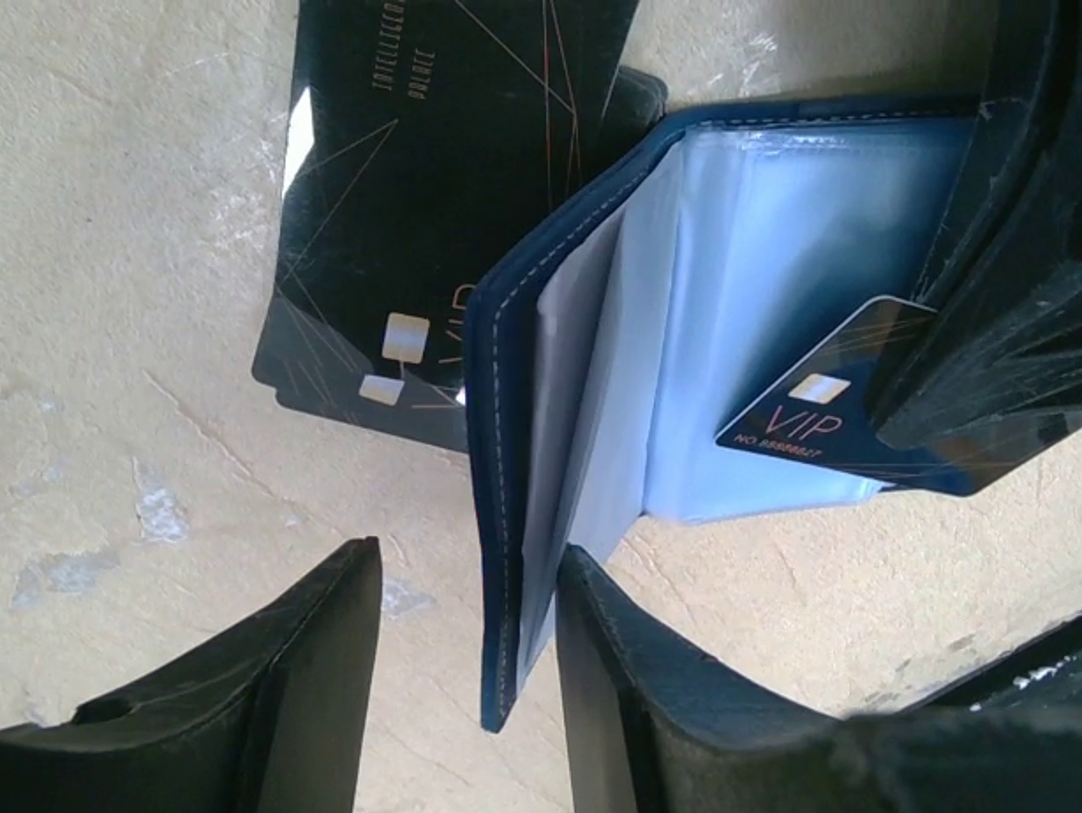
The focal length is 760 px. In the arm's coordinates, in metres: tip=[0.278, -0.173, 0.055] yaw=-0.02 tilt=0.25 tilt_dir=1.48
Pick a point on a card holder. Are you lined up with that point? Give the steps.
Card holder: at (755, 224)
Going straight down, the gripper lands at: (467, 448)
Offset right in the picture: about 0.057 m
Offset up in the picture: about 0.054 m
Picture right, in the arm's axes = (cos(yaw), sin(yaw)) = (cos(-0.02), sin(-0.02)) = (1.000, -0.020)
Picture up, in the arm's axes = (-sin(yaw), cos(yaw)) = (0.020, 1.000)
Move = offset right * picture right + offset up * picture up = 0.057 * (1.000, -0.020) + 0.054 * (0.020, 1.000) = (0.058, 0.053) m
New position = tip + move = (0.278, -0.173) + (0.058, 0.053) = (0.336, -0.120) m
Distance to move = sqrt(0.058^2 + 0.053^2) = 0.079 m
Lined up (within 0.02 m)? 0.079 >= 0.02, so no
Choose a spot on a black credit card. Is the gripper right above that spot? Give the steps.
Black credit card: at (448, 136)
Going straight down, the gripper lands at: (467, 448)
Offset right in the picture: about -0.003 m
Offset up in the picture: about 0.070 m
Picture right, in the arm's axes = (cos(yaw), sin(yaw)) = (cos(-0.02), sin(-0.02)) = (1.000, -0.020)
Picture up, in the arm's axes = (-sin(yaw), cos(yaw)) = (0.020, 1.000)
Move = offset right * picture right + offset up * picture up = -0.003 * (1.000, -0.020) + 0.070 * (0.020, 1.000) = (-0.002, 0.070) m
New position = tip + move = (0.278, -0.173) + (-0.002, 0.070) = (0.276, -0.103) m
Distance to move = sqrt((-0.002)^2 + 0.070^2) = 0.070 m
Lined up (within 0.02 m)? 0.070 >= 0.02, so no
